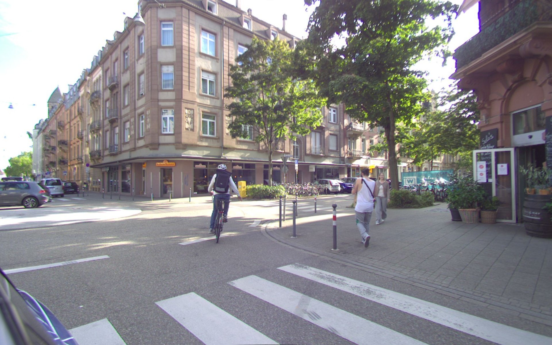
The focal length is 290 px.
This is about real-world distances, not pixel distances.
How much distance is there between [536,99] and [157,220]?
1172 centimetres

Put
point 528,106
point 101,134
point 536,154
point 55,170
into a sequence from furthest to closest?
1. point 55,170
2. point 101,134
3. point 536,154
4. point 528,106

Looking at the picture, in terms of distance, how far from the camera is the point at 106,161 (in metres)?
33.3

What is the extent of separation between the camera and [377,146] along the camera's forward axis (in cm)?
3857

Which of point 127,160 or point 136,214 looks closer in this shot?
point 136,214

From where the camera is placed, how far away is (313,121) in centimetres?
2090

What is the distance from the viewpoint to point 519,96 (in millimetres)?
7879

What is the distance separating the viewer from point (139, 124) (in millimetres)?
25845

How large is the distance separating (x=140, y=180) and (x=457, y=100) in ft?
114

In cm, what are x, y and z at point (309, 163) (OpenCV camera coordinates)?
(425, -87, 3213)

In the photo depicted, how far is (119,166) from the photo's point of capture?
29168 millimetres

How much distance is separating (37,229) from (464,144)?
1642 inches

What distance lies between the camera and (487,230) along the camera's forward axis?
6.93 m

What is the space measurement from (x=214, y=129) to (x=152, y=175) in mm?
6501

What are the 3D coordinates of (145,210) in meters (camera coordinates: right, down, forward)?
(-5.97, 1.79, 13.54)

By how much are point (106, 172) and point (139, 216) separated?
1016 inches

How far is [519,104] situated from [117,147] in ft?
109

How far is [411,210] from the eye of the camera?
39.2ft

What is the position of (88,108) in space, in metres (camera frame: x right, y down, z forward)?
(-26.17, -8.74, 41.01)

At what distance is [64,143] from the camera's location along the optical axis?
52.2 metres

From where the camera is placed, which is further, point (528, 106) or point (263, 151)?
point (263, 151)

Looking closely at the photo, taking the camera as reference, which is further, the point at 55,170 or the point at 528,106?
the point at 55,170

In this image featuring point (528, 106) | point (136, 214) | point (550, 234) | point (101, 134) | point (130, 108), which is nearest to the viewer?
point (550, 234)
